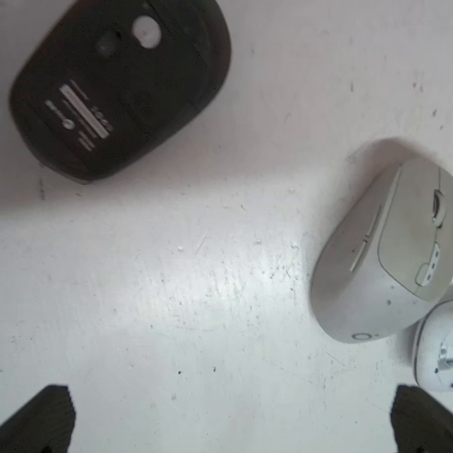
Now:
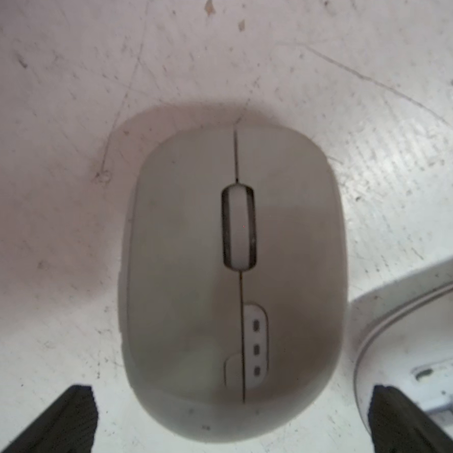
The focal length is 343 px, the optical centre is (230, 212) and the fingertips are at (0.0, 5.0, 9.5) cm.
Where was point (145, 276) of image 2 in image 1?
[397, 211]
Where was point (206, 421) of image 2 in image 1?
[392, 296]
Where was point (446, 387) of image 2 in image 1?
out of view
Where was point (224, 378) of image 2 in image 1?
[417, 273]
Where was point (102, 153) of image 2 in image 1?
[357, 148]
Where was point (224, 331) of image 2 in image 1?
[425, 250]
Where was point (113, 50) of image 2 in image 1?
[390, 107]
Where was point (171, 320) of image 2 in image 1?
[403, 236]
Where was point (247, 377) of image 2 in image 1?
[424, 279]
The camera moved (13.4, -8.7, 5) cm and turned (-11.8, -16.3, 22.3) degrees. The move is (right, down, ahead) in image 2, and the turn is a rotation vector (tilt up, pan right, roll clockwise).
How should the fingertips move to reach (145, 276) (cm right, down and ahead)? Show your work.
Match in image 1: (397, 211)
Lens distortion: small
Corrected for the turn = (397, 211) rotated by (11.8, 16.3, -22.3) degrees = (519, 29)
Shift in x = 519 − 145 = 374 px
Pixels from centre = 519 − 230 = 289 px
Depth = (focal length × move right − pixels from centre × move ahead) ÷ shift = (343 × 13.4 − 289 × 5) ÷ 374 = (4596.2 − 1445) ÷ 374 = 3151.2 ÷ 374 = 8.4 cm
Right of the camera = (x − centre x) × depth ÷ focal length = (145 − 230) × 8.4 ÷ 343 = -2.1 cm
Down from the camera = (y − centre y) × depth ÷ focal length = (276 − 212) × 8.4 ÷ 343 = 1.6 cm
From the fingertips = (right, down, depth) − fingertips = (-2.1, 1.6, 8.4) − (0.0, 5.0, 9.5) = (-2.1, -3.4, -1.1) cm
Between the fingers? no
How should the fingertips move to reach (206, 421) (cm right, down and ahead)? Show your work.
Match in image 1: (392, 296)
Lens distortion: small
Corrected for the turn = (392, 296) rotated by (11.8, 16.3, -22.3) degrees = (540, 133)
Shift in x = 540 − 206 = 334 px
Pixels from centre = 540 − 230 = 310 px
Depth = (focal length × move right − pixels from centre × move ahead) ÷ shift = (343 × 13.4 − 310 × 5) ÷ 334 = (4596.2 − 1550) ÷ 334 = 3046.2 ÷ 334 = 9.1 cm
Right of the camera ≈ -0.7 cm
Down from the camera ≈ 5.2 cm
From the fingertips = (right, down, depth) − fingertips = (-0.7, 5.2, 9.1) − (0.0, 5.0, 9.5) = (-0.7, 0.2, -0.4) cm
Between the fingers? yes
